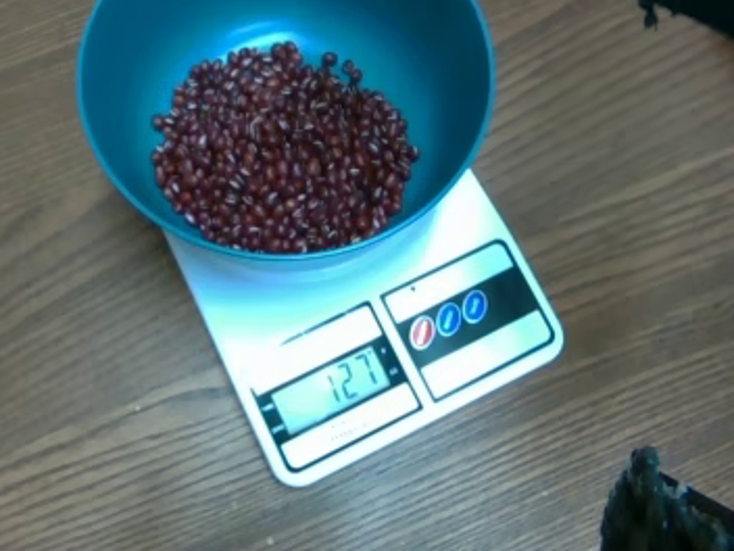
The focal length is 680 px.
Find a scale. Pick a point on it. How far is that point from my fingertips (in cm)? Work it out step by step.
Where the fingertips would meet: pixel (288, 498), depth ≈ 9.5 cm
Scale: pixel (368, 339), depth ≈ 32.0 cm
Forward = object depth - fingertip depth = 32.0 - 9.5 = 22.5 cm
Right of the fingertips ≈ 3.5 cm
Down from the fingertips ≈ 0.4 cm
Straight-line distance = sqrt(forward^2 + right^2 + down^2) = sqrt(22.5^2 + 3.5^2 + 0.4^2) = 22.8 cm
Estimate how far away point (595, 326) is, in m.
0.341
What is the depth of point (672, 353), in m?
0.336
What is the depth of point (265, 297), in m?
0.324
